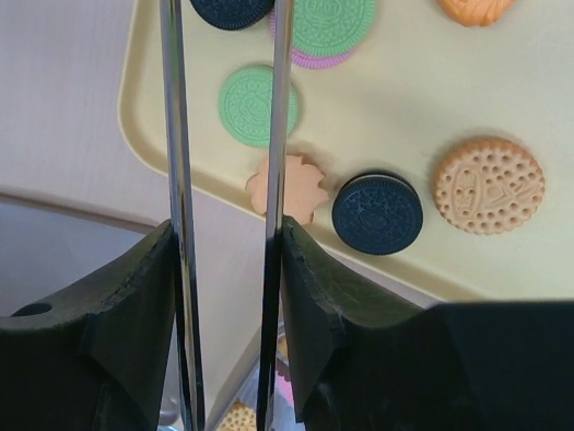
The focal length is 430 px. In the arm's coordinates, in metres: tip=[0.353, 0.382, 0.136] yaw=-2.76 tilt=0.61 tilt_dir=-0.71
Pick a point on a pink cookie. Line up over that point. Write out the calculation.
Pink cookie: at (306, 61)
Where the gripper would land: (288, 152)
Error right in the image: about 0.008 m
Error up in the image: about 0.047 m
Image right, in the arm's axes = (cos(yaw), sin(yaw)) = (cos(-2.76), sin(-2.76)) = (-0.928, -0.372)
Image up, in the arm's axes = (-sin(yaw), cos(yaw)) = (0.372, -0.928)
Move = error right * image right + error up * image up = 0.008 * (-0.928, -0.372) + 0.047 * (0.372, -0.928) = (0.010, -0.047) m
New position = tip + move = (0.353, 0.382) + (0.010, -0.047) = (0.363, 0.335) m
Distance to move = sqrt(0.010^2 + (-0.047)^2) = 0.048 m
Already lined up (within 0.02 m)? 0.048 >= 0.02, so no
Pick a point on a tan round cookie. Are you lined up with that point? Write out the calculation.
Tan round cookie: at (489, 187)
Where the gripper would land: (288, 152)
Error right in the image: about 0.098 m
Error up in the image: about -0.010 m
Image right, in the arm's axes = (cos(yaw), sin(yaw)) = (cos(-2.76), sin(-2.76)) = (-0.928, -0.372)
Image up, in the arm's axes = (-sin(yaw), cos(yaw)) = (0.372, -0.928)
Move = error right * image right + error up * image up = 0.098 * (-0.928, -0.372) + (-0.010) * (0.372, -0.928) = (-0.095, -0.027) m
New position = tip + move = (0.353, 0.382) + (-0.095, -0.027) = (0.258, 0.355) m
Distance to move = sqrt((-0.095)^2 + (-0.027)^2) = 0.099 m
Lined up (within 0.02 m)? 0.099 >= 0.02, so no
